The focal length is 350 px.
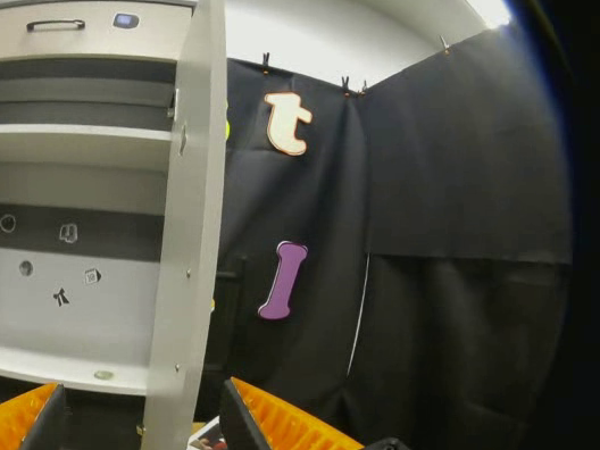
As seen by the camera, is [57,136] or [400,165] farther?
[400,165]

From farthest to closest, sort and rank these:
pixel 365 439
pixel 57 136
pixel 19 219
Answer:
pixel 365 439, pixel 19 219, pixel 57 136

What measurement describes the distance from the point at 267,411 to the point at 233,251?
1.00 meters

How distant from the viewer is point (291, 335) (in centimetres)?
118.6

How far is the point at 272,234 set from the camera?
115.1 cm

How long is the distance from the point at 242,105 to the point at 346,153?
17.20 inches

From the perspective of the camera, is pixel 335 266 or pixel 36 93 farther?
pixel 335 266

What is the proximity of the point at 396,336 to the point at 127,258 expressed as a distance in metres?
0.96

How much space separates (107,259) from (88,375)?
1.079ft

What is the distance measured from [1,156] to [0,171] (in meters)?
0.13

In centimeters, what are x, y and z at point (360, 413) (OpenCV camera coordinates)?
(34.3, 79.2, 117.0)

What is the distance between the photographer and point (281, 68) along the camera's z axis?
1213 millimetres

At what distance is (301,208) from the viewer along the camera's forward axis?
1202 mm

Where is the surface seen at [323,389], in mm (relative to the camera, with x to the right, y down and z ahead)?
(160, 717, 1252)

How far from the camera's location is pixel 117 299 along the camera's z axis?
704mm

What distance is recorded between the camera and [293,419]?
0.11 meters

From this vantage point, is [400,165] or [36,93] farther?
[400,165]

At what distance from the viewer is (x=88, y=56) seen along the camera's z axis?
17.37 inches

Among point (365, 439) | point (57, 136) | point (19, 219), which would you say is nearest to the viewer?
point (57, 136)

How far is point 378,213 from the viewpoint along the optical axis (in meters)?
1.29

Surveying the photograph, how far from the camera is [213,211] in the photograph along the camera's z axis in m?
0.28

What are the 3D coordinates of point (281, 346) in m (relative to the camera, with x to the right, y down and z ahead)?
(-0.044, 0.478, 1.168)

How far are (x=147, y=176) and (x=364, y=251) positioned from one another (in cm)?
87.5
